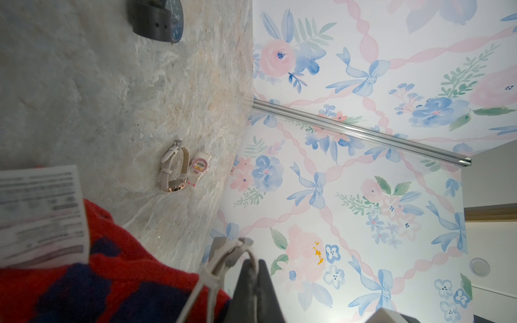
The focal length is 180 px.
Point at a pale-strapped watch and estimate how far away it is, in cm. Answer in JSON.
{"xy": [175, 185], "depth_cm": 25.9}
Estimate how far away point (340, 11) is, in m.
0.42
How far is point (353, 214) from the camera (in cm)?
70.8
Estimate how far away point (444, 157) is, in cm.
74.6
